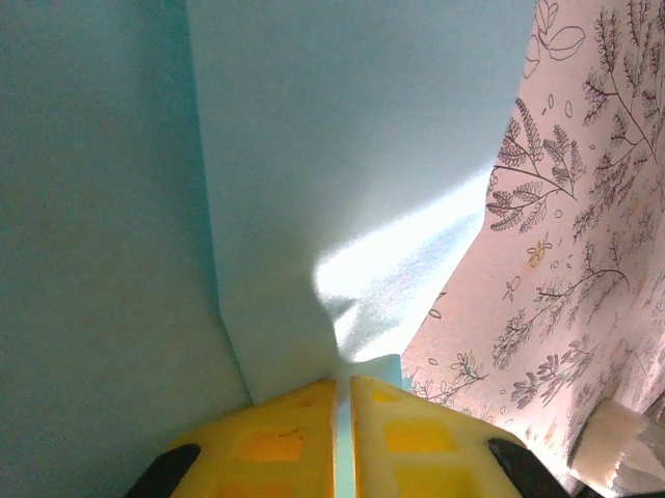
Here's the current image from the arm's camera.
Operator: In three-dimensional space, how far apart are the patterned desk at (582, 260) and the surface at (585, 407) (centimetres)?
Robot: ~15.4 centimetres
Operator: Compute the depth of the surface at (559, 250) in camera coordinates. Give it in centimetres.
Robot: ~15.5 centimetres
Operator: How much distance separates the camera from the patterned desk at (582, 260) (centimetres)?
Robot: ~17.5 centimetres
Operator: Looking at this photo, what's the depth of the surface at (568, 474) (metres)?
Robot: ~0.307 metres
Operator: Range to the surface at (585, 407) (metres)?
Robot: ~0.272 metres
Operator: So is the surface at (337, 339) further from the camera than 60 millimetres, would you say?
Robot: Yes
